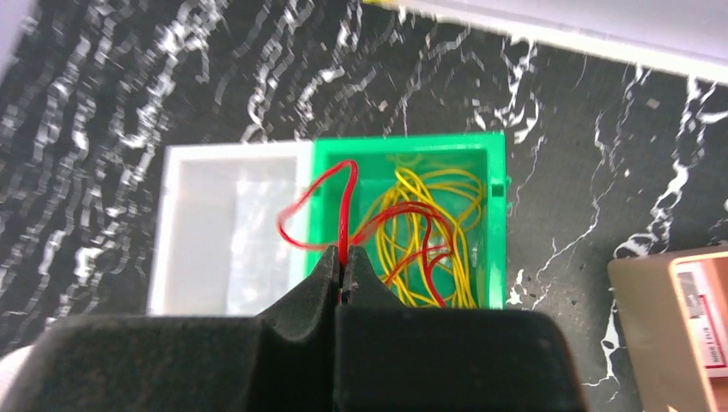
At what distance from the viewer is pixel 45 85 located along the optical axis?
0.45 meters

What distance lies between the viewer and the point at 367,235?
29.8 centimetres

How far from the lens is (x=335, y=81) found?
34.0 cm

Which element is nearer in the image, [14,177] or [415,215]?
[415,215]

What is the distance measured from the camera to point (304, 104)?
0.34 metres

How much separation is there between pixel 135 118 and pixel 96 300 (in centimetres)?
19.7

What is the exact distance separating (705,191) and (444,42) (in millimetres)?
219

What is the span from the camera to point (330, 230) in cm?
25.0

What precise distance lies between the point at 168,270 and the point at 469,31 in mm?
305

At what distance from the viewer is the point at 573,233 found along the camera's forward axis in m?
0.27

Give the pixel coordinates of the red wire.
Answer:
[346,193]

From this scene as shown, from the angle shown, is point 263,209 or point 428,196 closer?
point 428,196

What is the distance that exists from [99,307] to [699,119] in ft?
1.79

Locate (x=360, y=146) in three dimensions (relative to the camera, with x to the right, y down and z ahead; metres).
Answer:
(-0.002, -0.041, 0.238)

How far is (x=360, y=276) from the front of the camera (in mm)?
104

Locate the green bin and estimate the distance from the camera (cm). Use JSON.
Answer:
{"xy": [495, 215], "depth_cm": 21.1}

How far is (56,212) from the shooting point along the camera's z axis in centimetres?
41.5

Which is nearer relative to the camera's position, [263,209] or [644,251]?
[644,251]

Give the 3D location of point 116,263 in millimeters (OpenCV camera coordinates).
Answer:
(-257, 56, 381)
